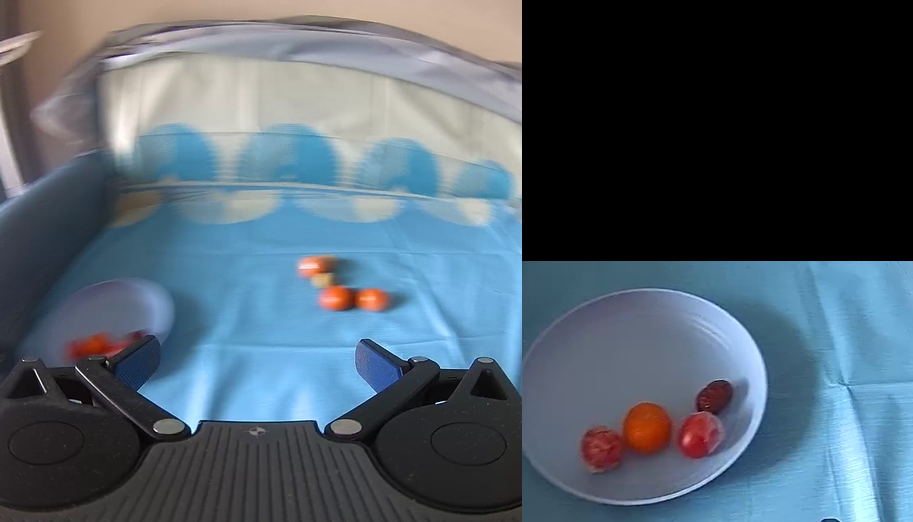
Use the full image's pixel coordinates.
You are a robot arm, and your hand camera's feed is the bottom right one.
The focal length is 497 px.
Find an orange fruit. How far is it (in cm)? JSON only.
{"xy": [646, 428], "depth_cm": 35.2}
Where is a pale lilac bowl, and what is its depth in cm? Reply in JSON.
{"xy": [550, 385], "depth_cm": 39.6}
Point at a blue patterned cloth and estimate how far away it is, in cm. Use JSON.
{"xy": [869, 425], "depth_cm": 35.8}
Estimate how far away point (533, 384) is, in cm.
39.1
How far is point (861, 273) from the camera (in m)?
0.447
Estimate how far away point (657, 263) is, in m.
0.483
